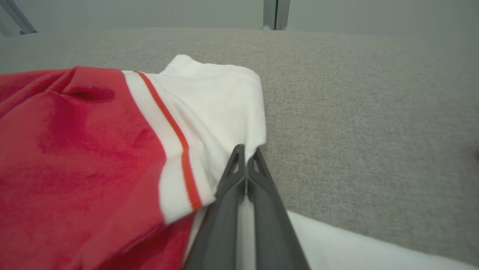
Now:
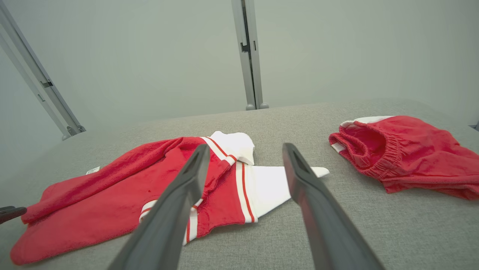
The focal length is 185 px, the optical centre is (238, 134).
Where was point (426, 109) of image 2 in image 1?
out of view
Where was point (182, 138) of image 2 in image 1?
[73, 72]
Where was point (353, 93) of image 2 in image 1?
[427, 36]
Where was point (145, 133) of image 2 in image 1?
[62, 49]
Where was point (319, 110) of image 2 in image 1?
[416, 50]
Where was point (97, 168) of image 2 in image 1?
out of view
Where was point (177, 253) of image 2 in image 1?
on the gripper
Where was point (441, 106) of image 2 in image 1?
out of view
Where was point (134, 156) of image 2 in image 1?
out of view
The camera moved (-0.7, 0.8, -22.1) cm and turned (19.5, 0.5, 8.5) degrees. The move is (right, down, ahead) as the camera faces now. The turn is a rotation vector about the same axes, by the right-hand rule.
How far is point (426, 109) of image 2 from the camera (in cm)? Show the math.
Same point in image 1: out of view, so can't triangulate
Estimated depth: about 39.9 cm
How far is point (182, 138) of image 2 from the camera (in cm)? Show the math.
Same point in image 1: (73, 72)
Lens distortion: too large to triangulate
Estimated depth: about 34.3 cm
